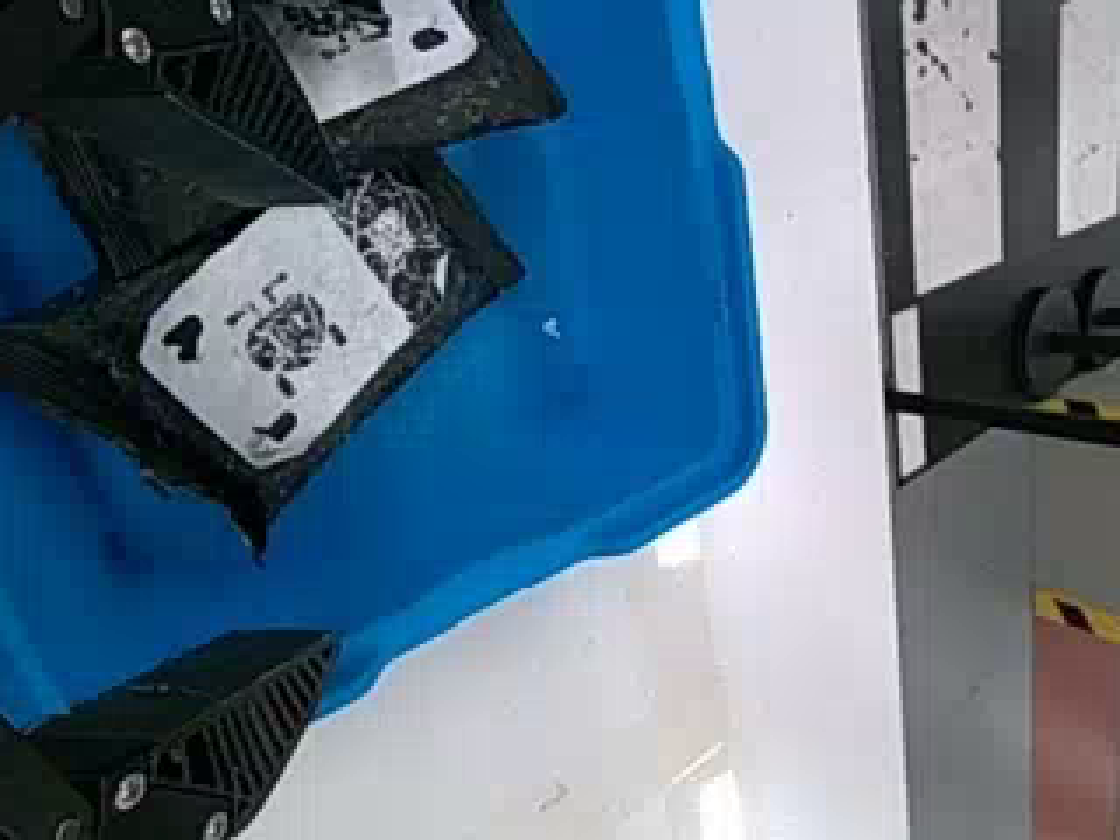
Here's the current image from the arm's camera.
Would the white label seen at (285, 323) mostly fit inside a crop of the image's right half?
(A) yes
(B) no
B

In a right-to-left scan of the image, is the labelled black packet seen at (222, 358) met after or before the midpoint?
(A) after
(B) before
A

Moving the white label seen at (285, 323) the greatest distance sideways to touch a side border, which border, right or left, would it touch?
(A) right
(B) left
A

